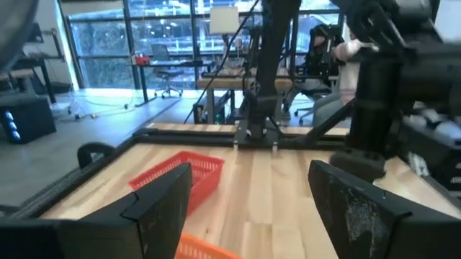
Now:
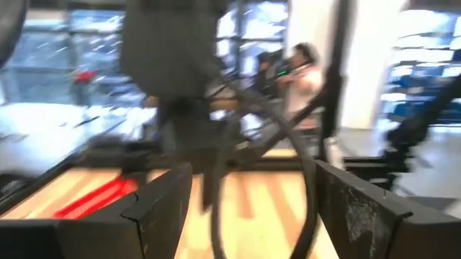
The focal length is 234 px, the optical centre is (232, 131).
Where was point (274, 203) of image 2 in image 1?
hidden
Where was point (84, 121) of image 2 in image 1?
[144, 102]
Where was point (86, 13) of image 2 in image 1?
[139, 1]
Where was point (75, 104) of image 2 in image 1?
[135, 87]
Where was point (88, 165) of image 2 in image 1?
[153, 140]
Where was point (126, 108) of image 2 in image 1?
[177, 90]
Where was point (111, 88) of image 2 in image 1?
[163, 71]
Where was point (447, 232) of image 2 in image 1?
on the gripper
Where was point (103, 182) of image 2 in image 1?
[168, 155]
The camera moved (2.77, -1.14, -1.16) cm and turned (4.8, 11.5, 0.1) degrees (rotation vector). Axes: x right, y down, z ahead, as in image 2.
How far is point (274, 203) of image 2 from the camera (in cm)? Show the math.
In image 1: hidden, so can't triangulate
Depth by eye ≈ 52.3 cm
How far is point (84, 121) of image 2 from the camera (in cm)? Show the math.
In image 1: (144, 102)
Lens distortion: small
Corrected for the turn = (144, 102) rotated by (-4.8, -11.5, -0.1) degrees = (86, 120)
Parallax in x = 86 - 84 = 2 px, too small to triangulate
Depth by eye ≈ 414.3 cm
